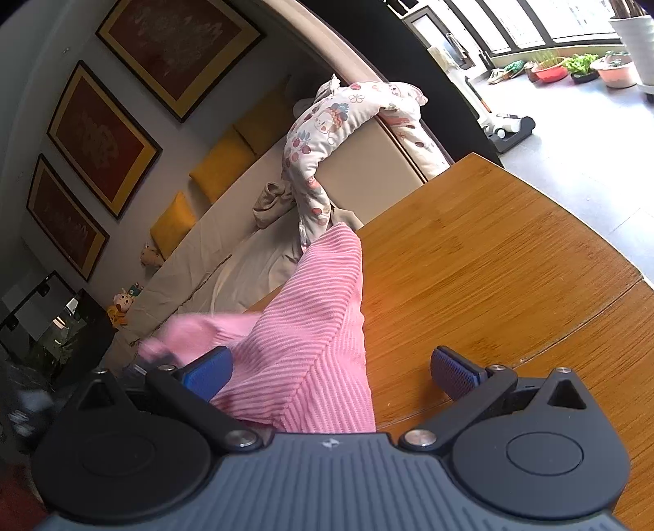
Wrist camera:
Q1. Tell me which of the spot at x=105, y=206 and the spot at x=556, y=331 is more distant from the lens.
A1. the spot at x=105, y=206

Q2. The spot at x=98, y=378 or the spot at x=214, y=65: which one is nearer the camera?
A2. the spot at x=98, y=378

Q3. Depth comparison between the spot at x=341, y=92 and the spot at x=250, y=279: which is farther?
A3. the spot at x=250, y=279

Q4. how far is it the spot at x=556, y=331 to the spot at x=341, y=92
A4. about 75.1 cm

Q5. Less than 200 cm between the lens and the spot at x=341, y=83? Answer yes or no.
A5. yes

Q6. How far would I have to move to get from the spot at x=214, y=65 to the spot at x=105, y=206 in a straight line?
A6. about 131.2 cm

